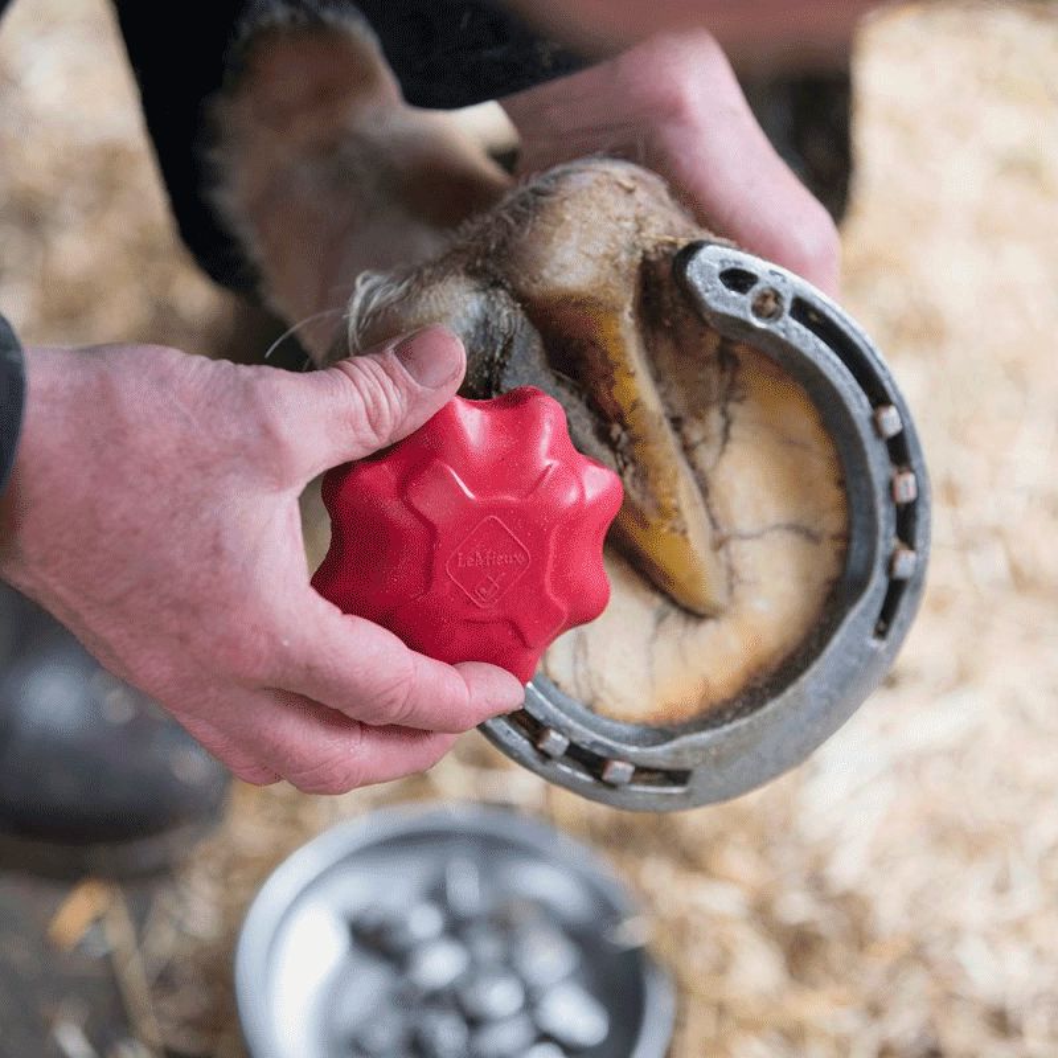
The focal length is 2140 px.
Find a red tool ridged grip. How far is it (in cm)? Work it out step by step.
Location: (474, 532)
Opposite edges: (315, 577), (619, 495)
Apparent size = √((619 − 315)² + (577 − 495)²) = 315 px
Actual size ≈ 6.5 cm
Distance from the camera = focal length × actual size / apparent size = 2140 × 6.5 / 315 = 44.2 cm
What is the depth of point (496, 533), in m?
0.442
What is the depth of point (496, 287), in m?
0.460
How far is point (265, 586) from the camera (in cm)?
41.8
